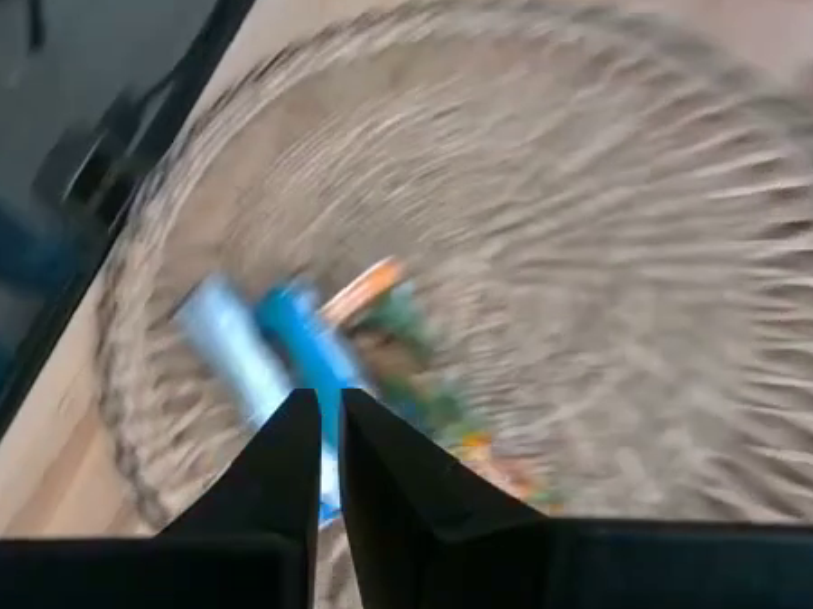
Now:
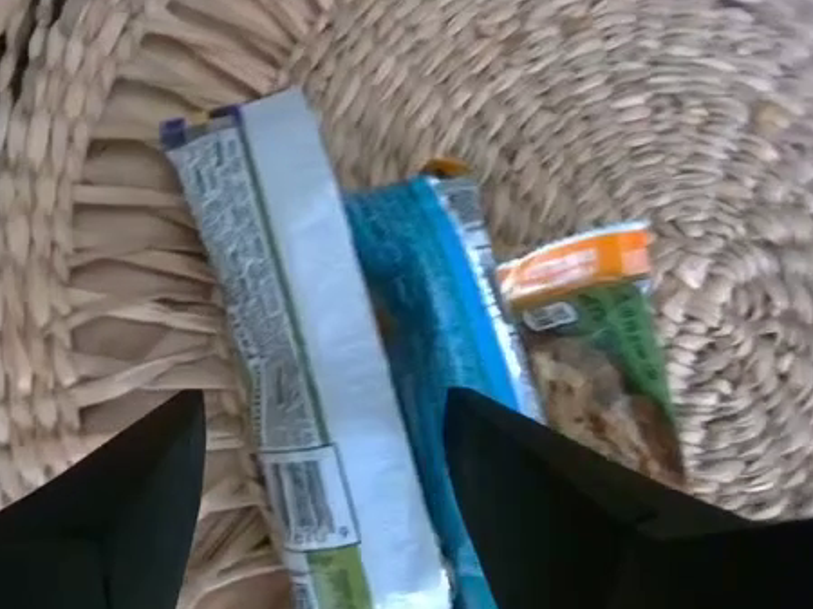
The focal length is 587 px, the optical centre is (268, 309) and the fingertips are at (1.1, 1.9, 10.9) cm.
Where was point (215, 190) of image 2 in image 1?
[196, 330]
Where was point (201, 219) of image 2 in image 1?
[194, 342]
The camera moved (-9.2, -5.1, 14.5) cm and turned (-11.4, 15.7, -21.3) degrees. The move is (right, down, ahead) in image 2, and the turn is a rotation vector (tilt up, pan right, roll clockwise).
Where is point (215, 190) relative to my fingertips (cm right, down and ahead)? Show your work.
In image 1: (196, 330)
Lens distortion: small
Without the rotation = (196, 330) rotated by (11.4, -15.7, 21.3) degrees = (43, 149)
Shift in x = 43 − 215 = -172 px
Pixels from centre = 43 − 268 = -225 px
Depth = (focal length × move right − pixels from centre × move ahead) ÷ shift = (587 × (-9.2) − (-225) × 14.5) ÷ (-172) = (-5400.4 − (-3262.5)) ÷ (-172) = -2137.9 ÷ (-172) = 12.4 cm
Right of the camera = (x − centre x) × depth ÷ focal length = (215 − 268) × 12.4 ÷ 587 = -1.1 cm
Down from the camera = (y − centre y) × depth ÷ focal length = (190 − 309) × 12.4 ÷ 587 = -2.5 cm
From the fingertips = (right, down, depth) − fingertips = (-1.1, -2.5, 12.4) − (1.1, 1.9, 10.9) = (-2.2, -4.4, 1.5) cm
Between the fingers? no
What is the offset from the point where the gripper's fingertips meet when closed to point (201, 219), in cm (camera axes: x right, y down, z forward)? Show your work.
In image 1: (194, 342)
Lens distortion: small
Without the rotation = (194, 342) rotated by (11.4, -15.7, 21.3) degrees = (36, 161)
Shift in x = 36 − 201 = -165 px
Pixels from centre = 36 − 268 = -232 px
Depth = (focal length × move right − pixels from centre × move ahead) ÷ shift = (587 × (-9.2) − (-232) × 14.5) ÷ (-165) = (-5400.4 − (-3364)) ÷ (-165) = -2036.4 ÷ (-165) = 12.3 cm
Right of the camera = (x − centre x) × depth ÷ focal length = (201 − 268) × 12.3 ÷ 587 = -1.4 cm
Down from the camera = (y − centre y) × depth ÷ focal length = (219 − 309) × 12.3 ÷ 587 = -1.9 cm
From the fingertips = (right, down, depth) − fingertips = (-1.4, -1.9, 12.3) − (1.1, 1.9, 10.9) = (-2.5, -3.8, 1.4) cm
Between the fingers? no
